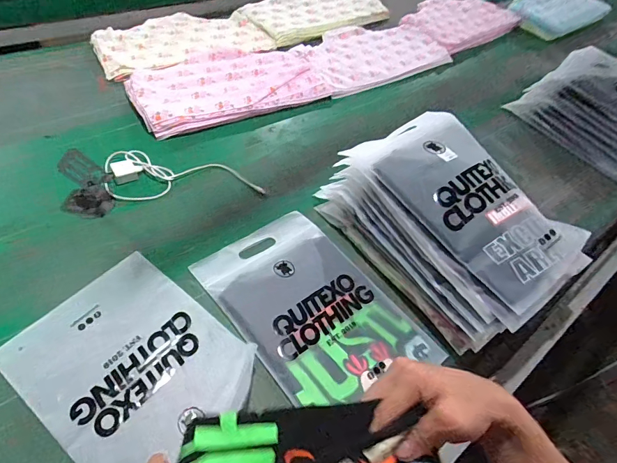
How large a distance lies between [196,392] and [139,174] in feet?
1.438

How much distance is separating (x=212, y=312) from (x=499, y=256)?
0.424 m

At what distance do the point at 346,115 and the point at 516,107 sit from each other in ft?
1.689

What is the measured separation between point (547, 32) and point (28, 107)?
1.922 m

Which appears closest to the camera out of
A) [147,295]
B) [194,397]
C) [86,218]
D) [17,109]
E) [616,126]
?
[194,397]

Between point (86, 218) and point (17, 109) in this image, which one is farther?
point (17, 109)

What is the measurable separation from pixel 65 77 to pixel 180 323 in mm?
771

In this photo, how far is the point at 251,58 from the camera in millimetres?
1078

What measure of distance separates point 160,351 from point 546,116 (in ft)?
3.865

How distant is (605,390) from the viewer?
2.666ft

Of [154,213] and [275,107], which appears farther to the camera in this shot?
[275,107]

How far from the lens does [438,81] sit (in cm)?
117.1

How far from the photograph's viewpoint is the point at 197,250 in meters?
0.674

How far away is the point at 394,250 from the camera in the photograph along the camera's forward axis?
66.7cm

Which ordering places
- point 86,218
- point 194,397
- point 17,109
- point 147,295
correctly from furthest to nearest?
point 17,109 → point 86,218 → point 147,295 → point 194,397

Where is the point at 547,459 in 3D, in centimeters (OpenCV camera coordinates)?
(20.3, 19.5, 36.2)

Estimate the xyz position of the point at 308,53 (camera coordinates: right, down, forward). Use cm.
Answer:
(-0.3, -52.1, 115.9)

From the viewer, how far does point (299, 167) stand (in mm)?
831

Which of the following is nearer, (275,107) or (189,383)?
(189,383)

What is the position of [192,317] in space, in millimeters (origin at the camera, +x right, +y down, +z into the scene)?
(-180, 133, 592)

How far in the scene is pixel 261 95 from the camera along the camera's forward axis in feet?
3.182

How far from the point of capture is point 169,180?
0.770 m

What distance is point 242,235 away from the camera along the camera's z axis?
721 millimetres
